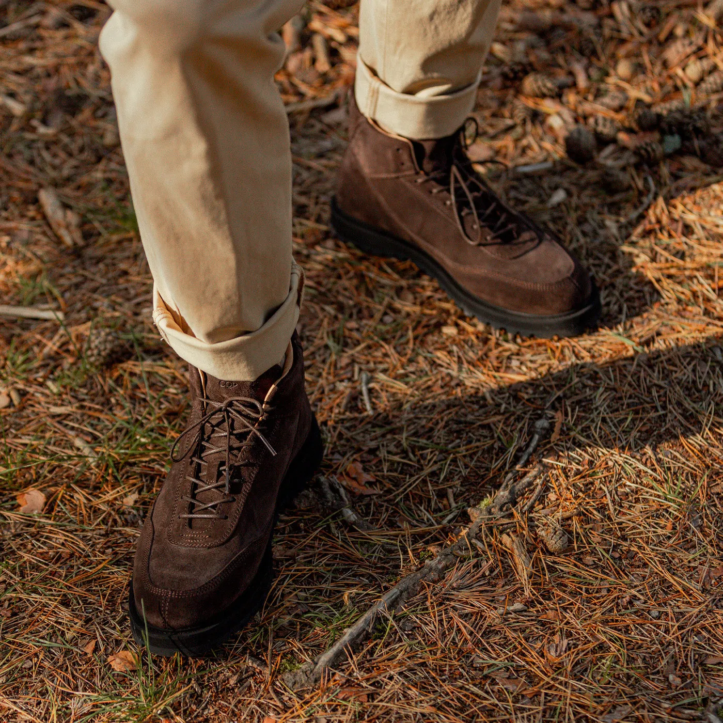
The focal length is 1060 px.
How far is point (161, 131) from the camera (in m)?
0.764
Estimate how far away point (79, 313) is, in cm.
119.5
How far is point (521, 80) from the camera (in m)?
1.435
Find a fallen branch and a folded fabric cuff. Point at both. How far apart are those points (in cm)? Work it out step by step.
Fallen branch: at (418, 576), depth ≈ 93.1 cm
Folded fabric cuff: at (237, 348), depth ≈ 86.3 cm
Gap across the image ≈ 24.9 cm
Depth gap = 93.1 − 86.3 = 6.8 cm
Straight-line distance = √(gap across the image² + depth gap²) = √(24.9² + 6.8²) = 25.8 cm
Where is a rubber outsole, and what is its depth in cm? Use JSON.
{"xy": [457, 291], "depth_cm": 117.4}
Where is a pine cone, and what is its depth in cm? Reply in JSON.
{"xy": [686, 124], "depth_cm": 131.2}
